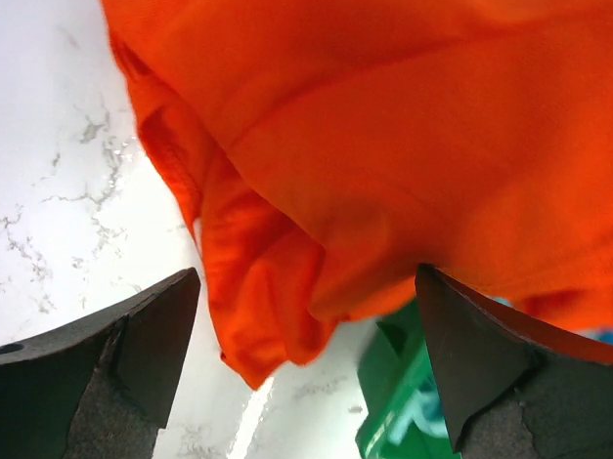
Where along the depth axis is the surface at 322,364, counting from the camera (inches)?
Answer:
10.0 in
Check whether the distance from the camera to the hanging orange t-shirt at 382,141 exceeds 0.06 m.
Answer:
yes
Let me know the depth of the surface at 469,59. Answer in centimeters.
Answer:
12.0 cm
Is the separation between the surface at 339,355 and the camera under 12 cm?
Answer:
no
